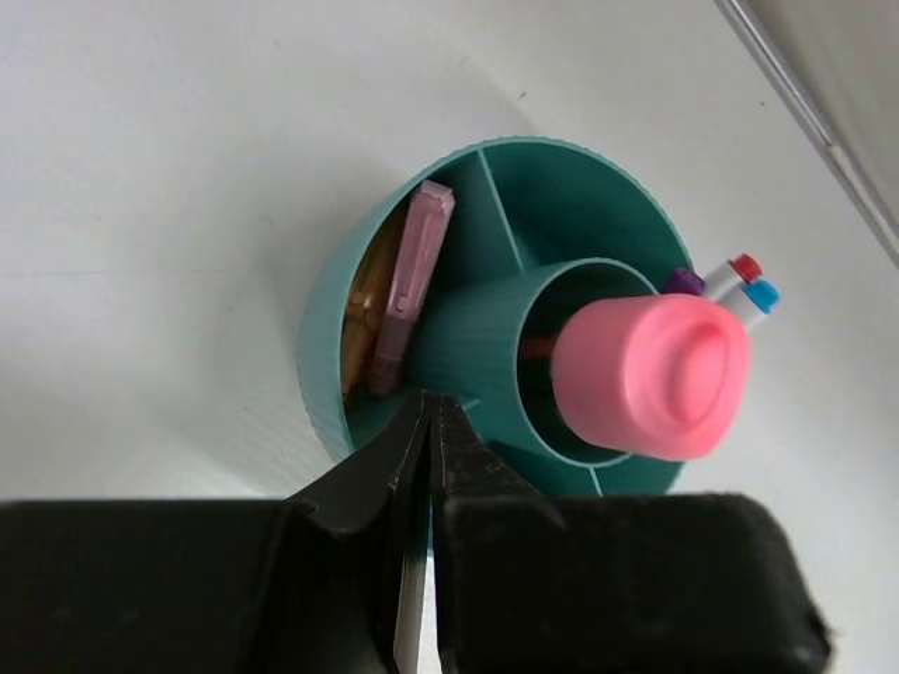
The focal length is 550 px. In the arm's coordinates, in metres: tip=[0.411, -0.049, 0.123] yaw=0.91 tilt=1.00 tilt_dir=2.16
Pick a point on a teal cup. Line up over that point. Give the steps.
Teal cup: at (554, 232)
Spot straight below the gripper: (361, 394)
Gap right in the image ≈ 0.087 m
Gap up in the image ≈ 0.069 m
Image right, in the arm's axes = (cos(yaw), sin(yaw)) = (cos(0.91), sin(0.91)) = (0.614, 0.790)
Image up, in the arm's axes = (-sin(yaw), cos(yaw)) = (-0.790, 0.614)
Move = gap right · image right + gap up · image up = 0.087 · (0.614, 0.790) + 0.069 · (-0.790, 0.614) = (-0.001, 0.111) m
Goal = tip + move = (0.411, -0.049) + (-0.001, 0.111) = (0.410, 0.062) m
Length of the move = √((-0.001)² + 0.111²) = 0.111 m
Lined up before the move (within 0.02 m)? 0.111 ≥ 0.02, so no
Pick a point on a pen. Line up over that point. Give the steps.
Pen: at (431, 204)
Spot straight below the gripper: (361, 394)
Gap right in the image ≈ 0.012 m
Gap up in the image ≈ 0.063 m
Image right, in the arm's axes = (cos(yaw), sin(yaw)) = (cos(0.91), sin(0.91)) = (0.614, 0.790)
Image up, in the arm's axes = (-sin(yaw), cos(yaw)) = (-0.790, 0.614)
Move = gap right · image right + gap up · image up = 0.012 · (0.614, 0.790) + 0.063 · (-0.790, 0.614) = (-0.042, 0.048) m
Goal = tip + move = (0.411, -0.049) + (-0.042, 0.048) = (0.369, -0.001) m
Length of the move = √((-0.042)² + 0.048²) = 0.064 m
Lined up before the move (within 0.02 m)? 0.064 ≥ 0.02, so no
